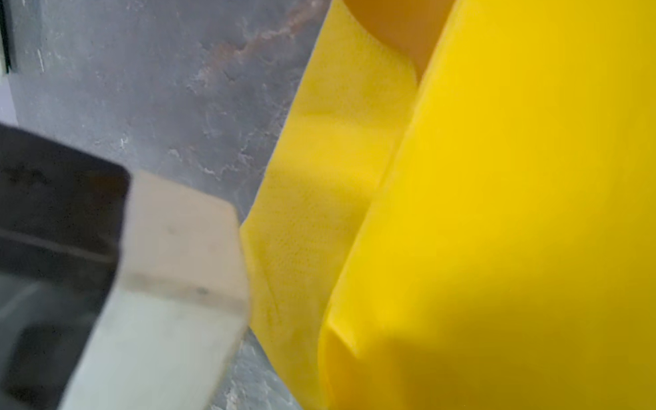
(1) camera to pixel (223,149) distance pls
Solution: 18.1 centimetres
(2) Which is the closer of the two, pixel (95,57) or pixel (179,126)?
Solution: pixel (179,126)
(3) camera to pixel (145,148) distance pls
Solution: 24.4 centimetres
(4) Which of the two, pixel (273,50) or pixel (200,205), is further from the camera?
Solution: pixel (273,50)
